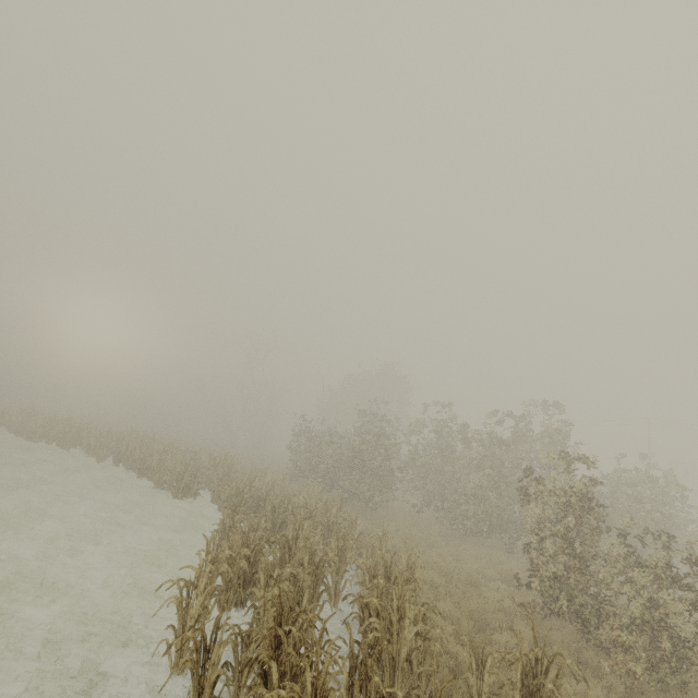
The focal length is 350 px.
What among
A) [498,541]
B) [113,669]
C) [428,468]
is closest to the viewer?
[113,669]

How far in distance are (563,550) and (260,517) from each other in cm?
880

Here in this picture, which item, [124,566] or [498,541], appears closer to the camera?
[124,566]

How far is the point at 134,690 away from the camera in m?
5.45

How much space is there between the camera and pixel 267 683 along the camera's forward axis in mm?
4547

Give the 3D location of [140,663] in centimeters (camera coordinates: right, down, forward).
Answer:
(-362, 545, 605)

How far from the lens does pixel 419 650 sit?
5.29 m

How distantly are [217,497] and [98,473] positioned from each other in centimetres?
890

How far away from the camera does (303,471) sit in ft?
81.4

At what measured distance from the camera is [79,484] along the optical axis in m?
17.4

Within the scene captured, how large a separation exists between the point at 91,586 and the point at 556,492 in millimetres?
11533

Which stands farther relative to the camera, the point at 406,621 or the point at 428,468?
the point at 428,468

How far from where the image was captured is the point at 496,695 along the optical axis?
192 inches

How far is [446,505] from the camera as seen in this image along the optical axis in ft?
59.8

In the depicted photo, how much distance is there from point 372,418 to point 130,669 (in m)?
18.7

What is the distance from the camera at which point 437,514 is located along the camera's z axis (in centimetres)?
2086

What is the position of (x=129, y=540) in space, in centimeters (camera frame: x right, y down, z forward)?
(-735, 640, 1167)

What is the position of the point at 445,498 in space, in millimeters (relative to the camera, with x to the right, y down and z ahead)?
(5147, 7996, 18609)

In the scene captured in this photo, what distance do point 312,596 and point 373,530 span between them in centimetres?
870

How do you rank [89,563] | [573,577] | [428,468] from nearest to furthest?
[573,577] < [89,563] < [428,468]

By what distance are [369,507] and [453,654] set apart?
553 inches

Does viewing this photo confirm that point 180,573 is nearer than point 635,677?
No

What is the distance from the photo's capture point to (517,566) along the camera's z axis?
13.5 m
